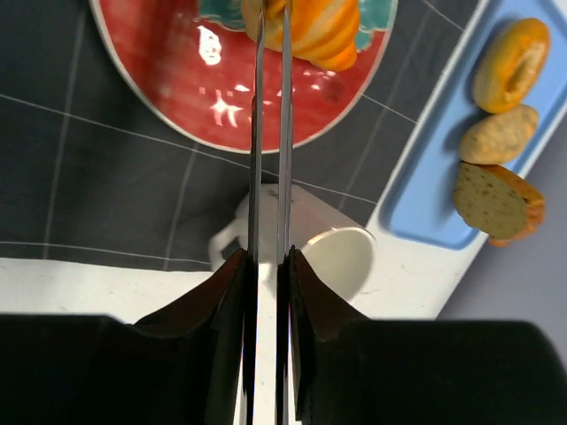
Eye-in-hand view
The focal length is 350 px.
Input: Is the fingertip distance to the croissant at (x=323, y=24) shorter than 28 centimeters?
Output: Yes
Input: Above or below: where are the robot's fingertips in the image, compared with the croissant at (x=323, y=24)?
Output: Below
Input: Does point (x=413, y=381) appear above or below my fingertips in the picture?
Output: Below
